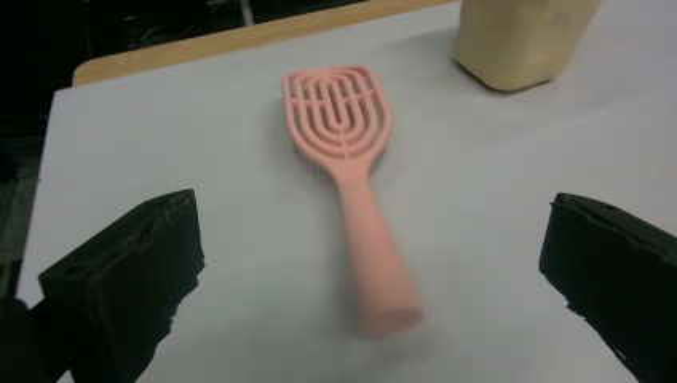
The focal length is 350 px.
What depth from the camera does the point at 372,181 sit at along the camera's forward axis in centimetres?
24.6

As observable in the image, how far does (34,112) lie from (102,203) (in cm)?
136.3

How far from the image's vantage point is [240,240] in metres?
0.218

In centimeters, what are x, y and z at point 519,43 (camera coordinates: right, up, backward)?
(14.0, 11.5, -26.6)

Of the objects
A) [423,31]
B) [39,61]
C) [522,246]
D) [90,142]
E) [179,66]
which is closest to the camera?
[522,246]

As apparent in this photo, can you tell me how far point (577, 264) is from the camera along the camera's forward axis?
0.255 feet

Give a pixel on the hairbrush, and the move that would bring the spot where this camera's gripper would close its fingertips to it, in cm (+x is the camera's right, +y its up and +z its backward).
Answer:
[340,120], offset (-0.8, 5.8, -13.1)

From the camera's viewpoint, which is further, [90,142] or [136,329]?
[90,142]

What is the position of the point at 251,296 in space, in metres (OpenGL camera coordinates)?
(-0.049, -0.059, -0.195)

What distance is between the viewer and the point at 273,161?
10.28 inches

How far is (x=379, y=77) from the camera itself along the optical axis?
0.329 metres

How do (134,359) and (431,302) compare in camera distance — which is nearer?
(134,359)

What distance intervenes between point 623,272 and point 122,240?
9.6 cm

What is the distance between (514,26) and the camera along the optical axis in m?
0.259

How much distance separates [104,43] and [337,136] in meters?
1.528

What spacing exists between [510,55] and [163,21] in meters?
1.823

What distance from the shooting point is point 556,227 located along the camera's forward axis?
83mm

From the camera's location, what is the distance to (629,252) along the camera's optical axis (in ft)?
0.215
